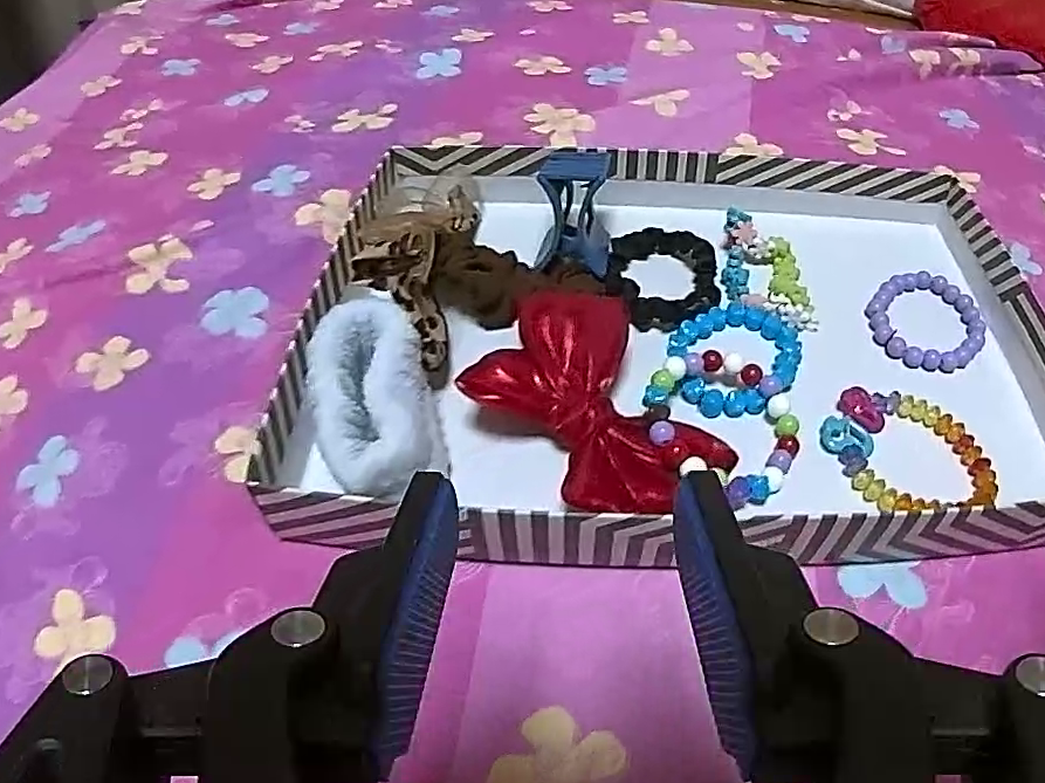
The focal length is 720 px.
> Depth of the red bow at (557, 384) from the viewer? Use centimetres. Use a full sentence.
The depth of the red bow at (557, 384) is 27.5 centimetres.
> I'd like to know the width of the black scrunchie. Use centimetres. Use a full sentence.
The width of the black scrunchie is 5.4 centimetres.
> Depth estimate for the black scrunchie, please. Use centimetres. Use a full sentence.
The depth of the black scrunchie is 34.9 centimetres.
